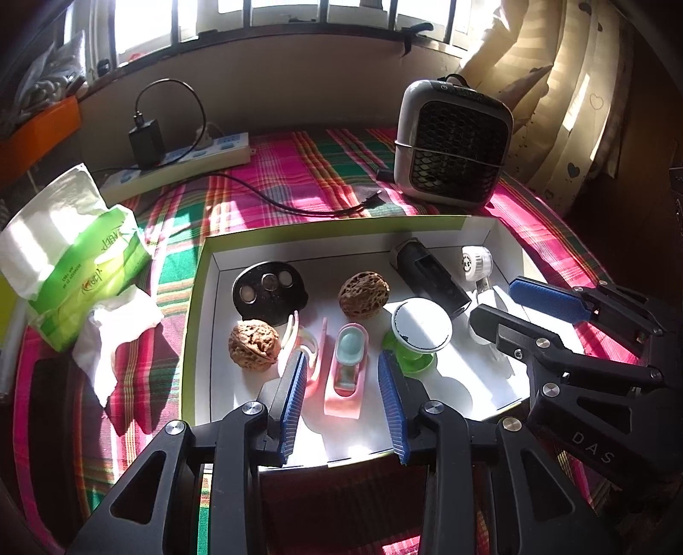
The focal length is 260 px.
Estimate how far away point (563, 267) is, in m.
0.23
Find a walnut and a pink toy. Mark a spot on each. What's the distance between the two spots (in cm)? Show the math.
Walnut: pixel (363, 293), depth ≈ 15.0 cm
Pink toy: pixel (345, 380), depth ≈ 12.3 cm
Offset across the image ≈ 4.3 cm
Depth offset = 15.0 − 12.3 = 2.7 cm
Total distance = √(offset across the image² + depth offset²) = √(4.3² + 2.7²) = 5.1 cm
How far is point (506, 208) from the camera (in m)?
0.29
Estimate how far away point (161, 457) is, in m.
0.05
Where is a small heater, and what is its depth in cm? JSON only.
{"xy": [453, 132], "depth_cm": 19.6}
